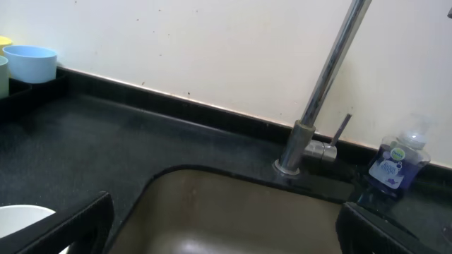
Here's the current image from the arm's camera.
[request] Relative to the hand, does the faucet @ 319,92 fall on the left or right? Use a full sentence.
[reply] With respect to the fingers, the faucet @ 319,92 is located on the right.
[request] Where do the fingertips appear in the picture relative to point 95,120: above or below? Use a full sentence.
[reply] In the picture, the fingertips are below point 95,120.
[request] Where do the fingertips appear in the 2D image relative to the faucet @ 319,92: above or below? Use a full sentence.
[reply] The fingertips appear below the faucet @ 319,92 in the 2D image.
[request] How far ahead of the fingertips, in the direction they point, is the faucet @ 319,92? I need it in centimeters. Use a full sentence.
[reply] Looking down the gripper's axis, the fingertips are behind the faucet @ 319,92 by 27.6 cm.
